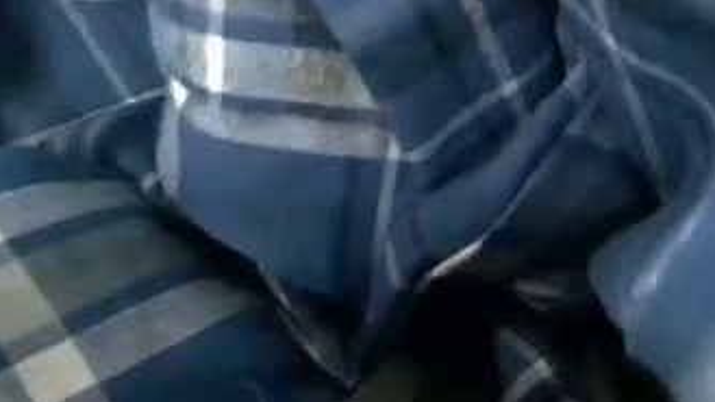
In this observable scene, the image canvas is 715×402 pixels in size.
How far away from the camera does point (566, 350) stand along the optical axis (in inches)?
3.03

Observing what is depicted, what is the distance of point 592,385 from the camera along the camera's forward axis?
69 millimetres

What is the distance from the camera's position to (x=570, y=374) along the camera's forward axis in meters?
0.07

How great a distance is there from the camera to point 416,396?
0.219 feet

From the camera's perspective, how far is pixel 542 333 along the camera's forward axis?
3.23 inches

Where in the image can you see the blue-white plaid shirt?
(403, 116)

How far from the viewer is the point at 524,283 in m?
0.09
